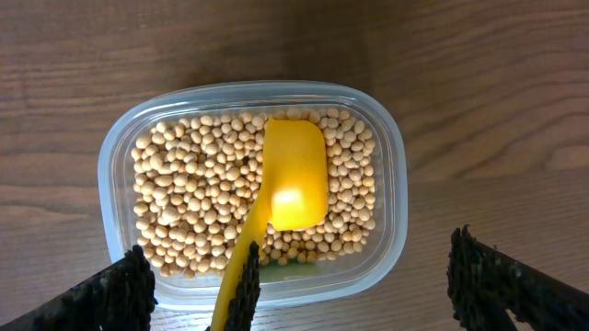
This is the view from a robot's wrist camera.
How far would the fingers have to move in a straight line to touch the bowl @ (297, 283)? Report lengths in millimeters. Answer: about 78 millimetres
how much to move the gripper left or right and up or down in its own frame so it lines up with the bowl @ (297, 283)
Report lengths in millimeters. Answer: right by 3 millimetres, down by 59 millimetres
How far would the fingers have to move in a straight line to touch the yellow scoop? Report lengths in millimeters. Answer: about 58 millimetres
